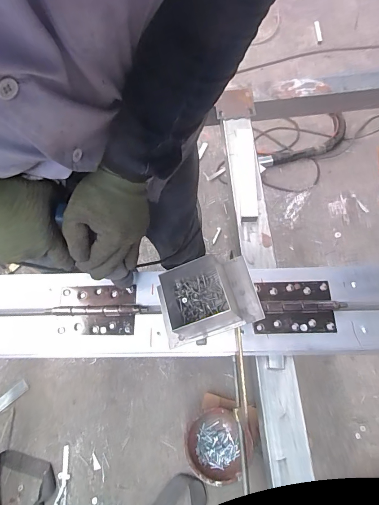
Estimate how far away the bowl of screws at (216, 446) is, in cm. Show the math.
Opposite edges: (216, 407), (216, 486)
Real size ≈ 24.0 cm
Size in pixels = 486 - 407 = 79 px
Focal length ≈ 330 px
Depth = focal length * real size / size in pixels = 330 * 24.0 / 79 = 100.3 cm
